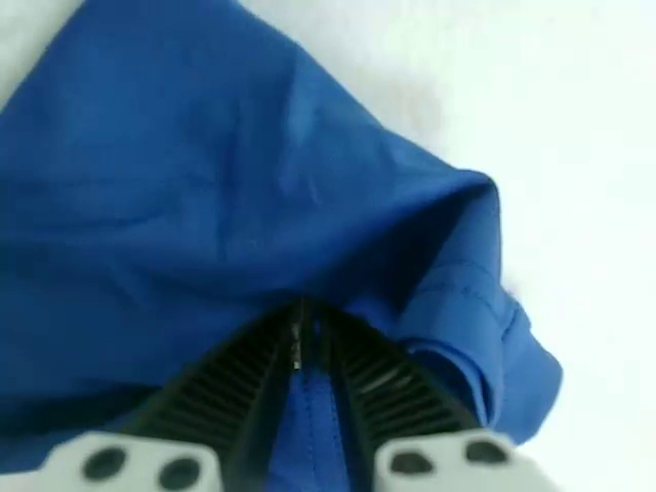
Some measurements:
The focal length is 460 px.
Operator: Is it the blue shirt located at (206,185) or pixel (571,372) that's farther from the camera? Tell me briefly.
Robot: Farther: pixel (571,372)
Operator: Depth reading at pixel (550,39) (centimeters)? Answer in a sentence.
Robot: It's about 13.8 cm away.
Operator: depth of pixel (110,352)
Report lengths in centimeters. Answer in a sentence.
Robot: That's 14.3 cm.
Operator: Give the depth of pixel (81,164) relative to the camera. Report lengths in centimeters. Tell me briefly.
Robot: 13.6 cm, roughly.
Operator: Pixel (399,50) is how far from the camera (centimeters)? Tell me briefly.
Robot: Somewhere near 13.7 cm.
